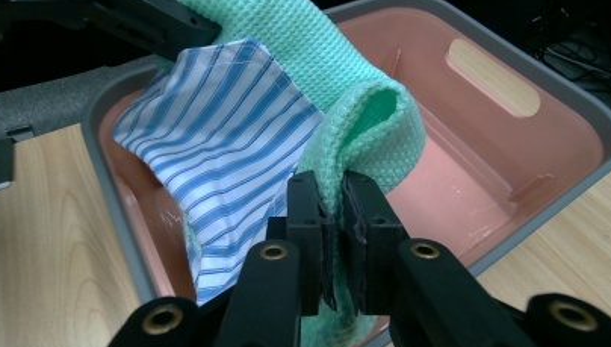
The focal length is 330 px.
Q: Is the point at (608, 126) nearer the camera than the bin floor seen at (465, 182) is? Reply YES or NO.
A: YES
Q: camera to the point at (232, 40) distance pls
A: Approx. 4.6 inches
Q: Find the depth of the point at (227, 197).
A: Approx. 4.5 inches
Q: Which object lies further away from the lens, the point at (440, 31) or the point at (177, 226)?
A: The point at (440, 31)
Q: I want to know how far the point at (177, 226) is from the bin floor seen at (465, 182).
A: Approx. 8.8 inches
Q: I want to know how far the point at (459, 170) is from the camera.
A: Approx. 10.7 inches
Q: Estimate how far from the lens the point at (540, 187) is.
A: Approx. 9.3 inches
